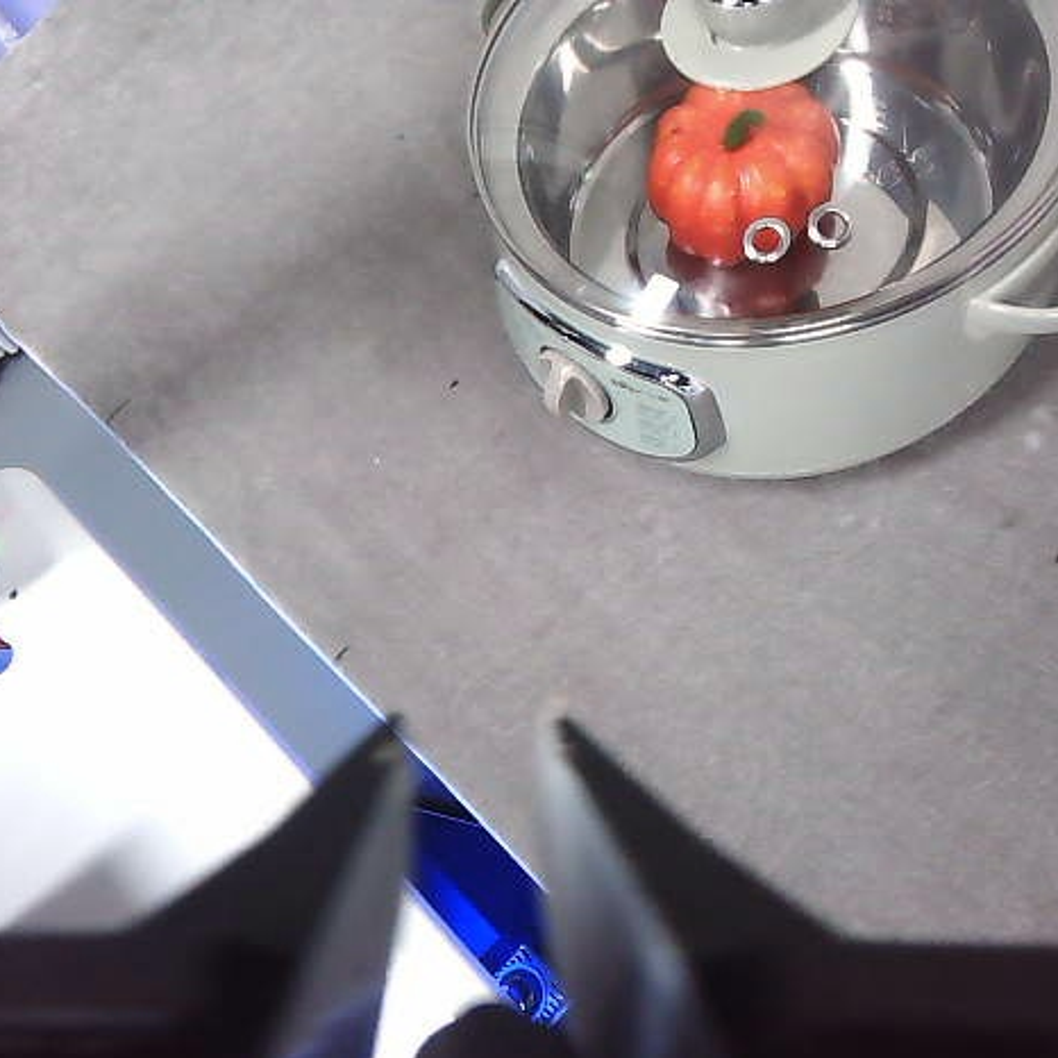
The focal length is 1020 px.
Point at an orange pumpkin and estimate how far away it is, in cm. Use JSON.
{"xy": [743, 157], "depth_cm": 42.8}
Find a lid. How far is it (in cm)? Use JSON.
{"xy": [863, 148], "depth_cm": 50.2}
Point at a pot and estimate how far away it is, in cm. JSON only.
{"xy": [809, 364], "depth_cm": 37.3}
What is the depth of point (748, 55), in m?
0.37
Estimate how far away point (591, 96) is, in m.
0.49
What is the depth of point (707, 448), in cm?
42.9
